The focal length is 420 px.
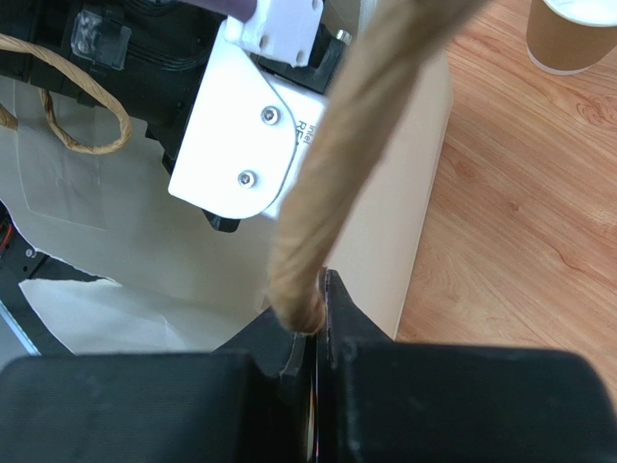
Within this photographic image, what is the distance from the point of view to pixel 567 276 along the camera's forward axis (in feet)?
1.061

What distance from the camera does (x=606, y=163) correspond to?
0.326m

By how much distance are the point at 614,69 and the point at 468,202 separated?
158mm

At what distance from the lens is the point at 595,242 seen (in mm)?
321

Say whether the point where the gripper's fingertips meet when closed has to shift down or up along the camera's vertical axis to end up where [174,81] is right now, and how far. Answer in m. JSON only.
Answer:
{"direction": "up", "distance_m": 0.078}

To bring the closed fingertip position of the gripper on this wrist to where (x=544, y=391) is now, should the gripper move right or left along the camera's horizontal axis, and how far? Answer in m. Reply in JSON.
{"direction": "right", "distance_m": 0.017}

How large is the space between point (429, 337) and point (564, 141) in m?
0.197

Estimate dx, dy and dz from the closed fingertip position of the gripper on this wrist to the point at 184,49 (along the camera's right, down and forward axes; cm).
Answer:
(-5.1, -9.0, 1.8)

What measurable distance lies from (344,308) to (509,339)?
11.06 inches

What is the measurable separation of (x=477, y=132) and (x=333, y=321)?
0.318 m

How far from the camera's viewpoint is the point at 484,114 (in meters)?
0.358

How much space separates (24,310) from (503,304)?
0.498m

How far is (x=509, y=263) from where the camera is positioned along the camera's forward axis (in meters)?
0.337

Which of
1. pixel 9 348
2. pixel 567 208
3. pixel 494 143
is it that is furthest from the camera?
pixel 9 348

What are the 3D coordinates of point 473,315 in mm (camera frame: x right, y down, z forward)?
(137, 69, 339)

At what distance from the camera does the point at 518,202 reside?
0.341m

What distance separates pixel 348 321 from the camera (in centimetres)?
9.5

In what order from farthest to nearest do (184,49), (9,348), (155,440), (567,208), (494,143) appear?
1. (9,348)
2. (494,143)
3. (567,208)
4. (184,49)
5. (155,440)

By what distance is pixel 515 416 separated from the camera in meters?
0.031

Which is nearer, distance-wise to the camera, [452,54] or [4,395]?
[4,395]

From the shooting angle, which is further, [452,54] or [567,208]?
[452,54]

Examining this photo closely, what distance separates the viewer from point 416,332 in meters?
0.351

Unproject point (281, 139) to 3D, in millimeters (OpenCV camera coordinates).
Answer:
(-8, -28, 127)

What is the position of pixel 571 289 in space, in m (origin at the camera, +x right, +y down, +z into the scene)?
(0.207, 0.046, 0.321)

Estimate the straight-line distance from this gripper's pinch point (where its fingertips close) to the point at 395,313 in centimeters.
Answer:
21.3

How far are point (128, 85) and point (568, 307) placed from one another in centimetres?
33.8

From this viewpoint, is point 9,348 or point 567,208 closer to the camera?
point 567,208
